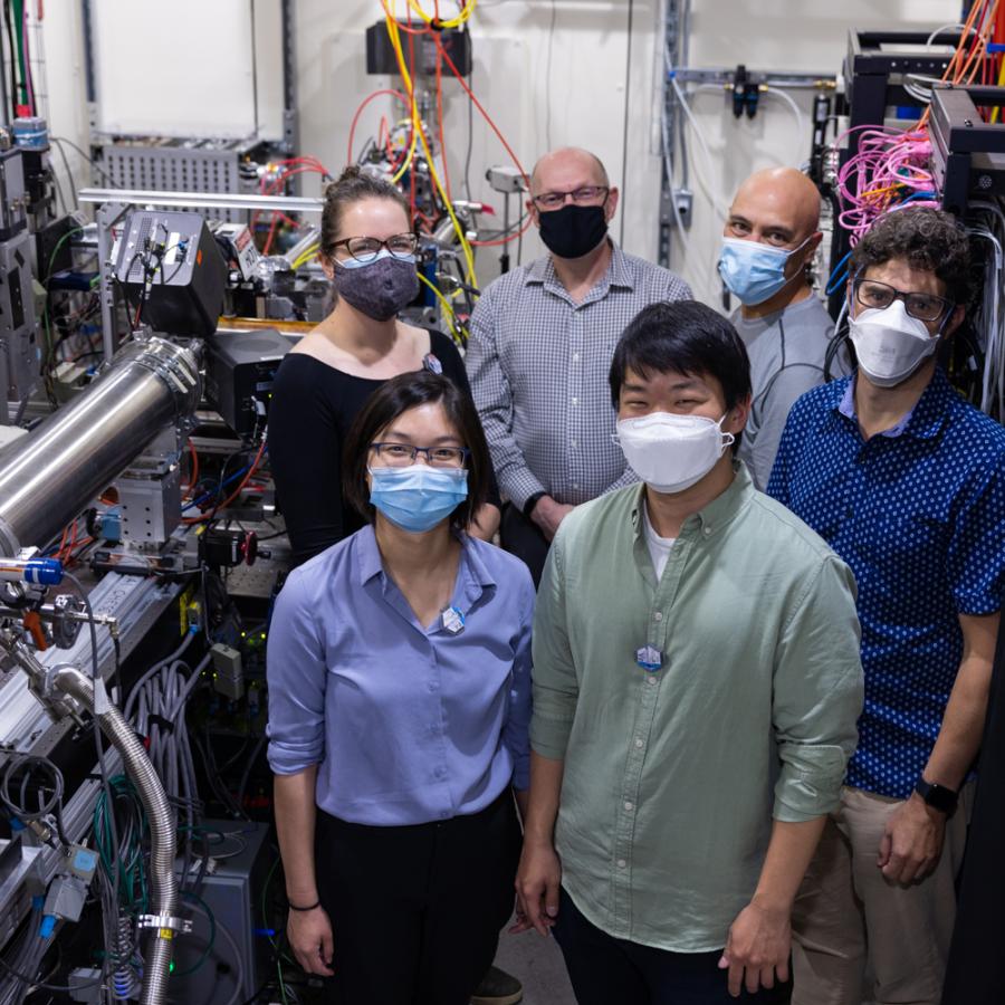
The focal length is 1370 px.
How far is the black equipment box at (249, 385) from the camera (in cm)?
260.5
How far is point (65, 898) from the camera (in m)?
1.956
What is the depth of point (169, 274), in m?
2.543
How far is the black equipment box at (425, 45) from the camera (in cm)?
498.8
